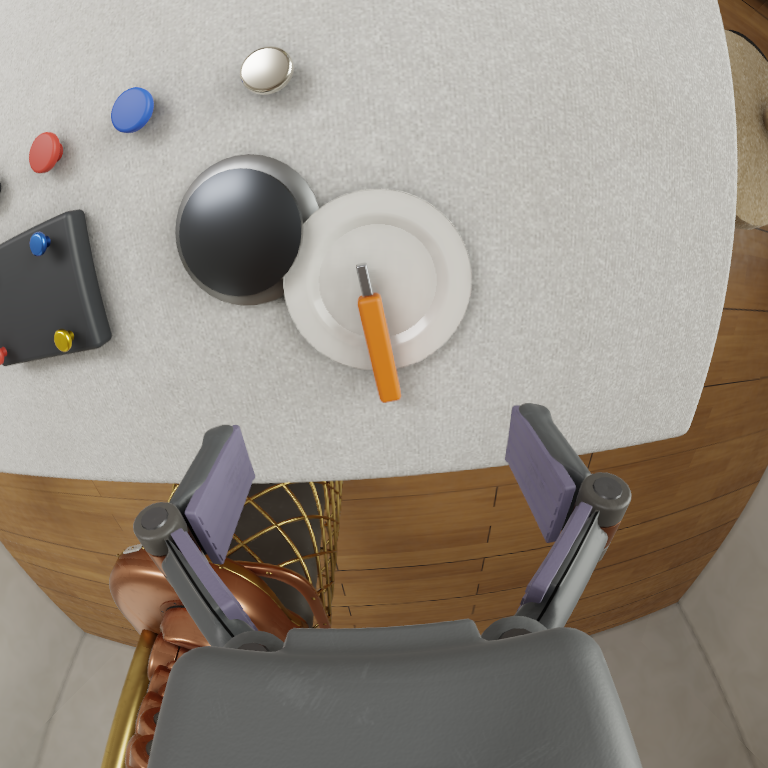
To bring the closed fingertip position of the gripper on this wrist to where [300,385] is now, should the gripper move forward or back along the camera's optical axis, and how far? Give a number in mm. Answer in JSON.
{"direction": "forward", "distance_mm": 275}

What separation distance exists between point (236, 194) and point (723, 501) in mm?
3096

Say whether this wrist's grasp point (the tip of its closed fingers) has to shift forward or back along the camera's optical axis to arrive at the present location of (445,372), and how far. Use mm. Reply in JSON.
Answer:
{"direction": "forward", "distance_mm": 274}

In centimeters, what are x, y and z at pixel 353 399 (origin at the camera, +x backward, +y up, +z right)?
(-42.0, -1.7, -3.4)

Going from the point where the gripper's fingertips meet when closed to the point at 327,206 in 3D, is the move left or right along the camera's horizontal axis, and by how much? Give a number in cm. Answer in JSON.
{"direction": "left", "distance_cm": 4.8}

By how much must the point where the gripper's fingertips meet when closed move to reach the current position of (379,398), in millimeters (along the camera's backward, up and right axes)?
(-249, 7, -2)

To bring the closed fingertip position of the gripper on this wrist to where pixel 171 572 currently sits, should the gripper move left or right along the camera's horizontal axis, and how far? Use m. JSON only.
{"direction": "left", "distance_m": 0.053}

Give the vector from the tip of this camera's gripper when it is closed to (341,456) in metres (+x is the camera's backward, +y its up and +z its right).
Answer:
(-0.321, -0.067, -0.049)

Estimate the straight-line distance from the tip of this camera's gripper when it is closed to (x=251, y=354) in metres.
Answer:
0.29

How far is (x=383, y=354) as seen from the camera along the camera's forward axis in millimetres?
357

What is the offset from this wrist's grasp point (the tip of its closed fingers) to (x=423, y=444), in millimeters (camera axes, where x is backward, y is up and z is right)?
(-318, -52, 50)

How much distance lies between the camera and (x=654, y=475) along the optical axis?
1602 millimetres

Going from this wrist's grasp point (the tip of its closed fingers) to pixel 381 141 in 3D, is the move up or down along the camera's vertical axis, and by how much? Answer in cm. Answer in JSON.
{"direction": "up", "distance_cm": 24.1}

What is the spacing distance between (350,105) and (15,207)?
0.43 m

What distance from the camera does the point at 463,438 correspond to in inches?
17.75

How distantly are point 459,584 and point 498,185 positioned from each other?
2069 mm

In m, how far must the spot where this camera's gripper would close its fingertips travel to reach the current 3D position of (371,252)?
0.25

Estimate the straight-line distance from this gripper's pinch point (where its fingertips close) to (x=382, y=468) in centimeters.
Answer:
34.3

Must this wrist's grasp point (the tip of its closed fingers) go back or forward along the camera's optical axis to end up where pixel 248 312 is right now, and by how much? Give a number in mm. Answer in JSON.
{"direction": "forward", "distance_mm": 234}

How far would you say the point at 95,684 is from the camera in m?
2.05
